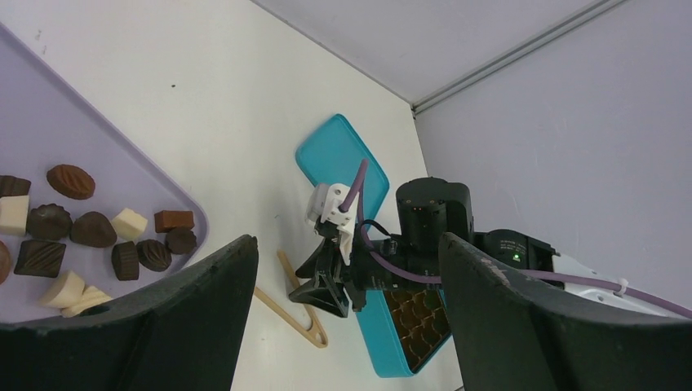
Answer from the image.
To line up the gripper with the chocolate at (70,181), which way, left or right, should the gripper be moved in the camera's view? left
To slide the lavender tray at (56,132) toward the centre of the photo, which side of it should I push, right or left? left
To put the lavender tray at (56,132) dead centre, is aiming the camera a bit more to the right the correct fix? no
